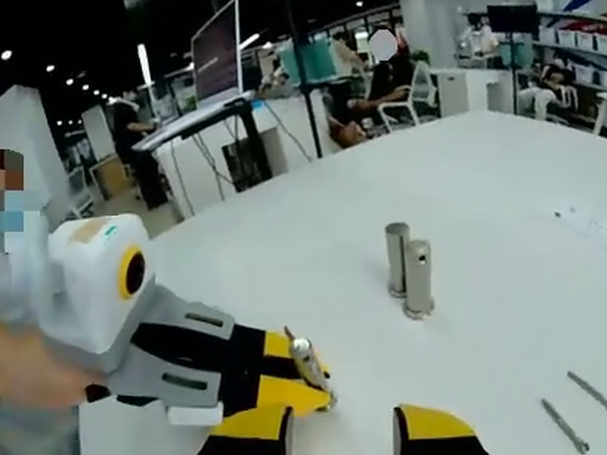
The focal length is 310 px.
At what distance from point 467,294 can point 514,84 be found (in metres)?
3.94

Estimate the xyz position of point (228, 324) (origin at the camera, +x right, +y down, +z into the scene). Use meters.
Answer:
(-0.049, 0.061, 0.191)

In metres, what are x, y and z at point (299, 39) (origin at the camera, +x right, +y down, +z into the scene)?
(-0.046, -1.109, 1.597)

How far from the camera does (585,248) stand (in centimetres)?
23.9

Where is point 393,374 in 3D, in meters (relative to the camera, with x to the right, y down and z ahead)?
(0.063, 0.102, 0.196)

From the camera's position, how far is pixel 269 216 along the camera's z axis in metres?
0.48

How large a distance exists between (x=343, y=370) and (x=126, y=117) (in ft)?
12.60

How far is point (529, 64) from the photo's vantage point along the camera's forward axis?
2809 mm

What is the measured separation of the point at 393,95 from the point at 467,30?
9.758 feet

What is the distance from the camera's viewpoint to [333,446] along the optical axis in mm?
159

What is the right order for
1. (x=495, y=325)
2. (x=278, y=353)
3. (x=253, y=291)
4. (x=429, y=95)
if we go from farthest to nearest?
1. (x=429, y=95)
2. (x=253, y=291)
3. (x=495, y=325)
4. (x=278, y=353)

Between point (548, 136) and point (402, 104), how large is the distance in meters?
1.77

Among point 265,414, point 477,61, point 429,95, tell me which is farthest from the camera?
point 477,61

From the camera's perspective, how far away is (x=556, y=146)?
516 millimetres

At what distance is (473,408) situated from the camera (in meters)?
0.15

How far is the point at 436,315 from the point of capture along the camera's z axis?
0.762 feet

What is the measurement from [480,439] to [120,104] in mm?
4047

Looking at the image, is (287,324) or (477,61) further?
(477,61)

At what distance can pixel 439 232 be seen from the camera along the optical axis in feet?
1.09

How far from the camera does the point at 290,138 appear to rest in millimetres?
2167

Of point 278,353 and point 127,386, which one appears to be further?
point 278,353

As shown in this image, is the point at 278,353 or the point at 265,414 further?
the point at 278,353

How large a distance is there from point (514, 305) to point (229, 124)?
2010 millimetres
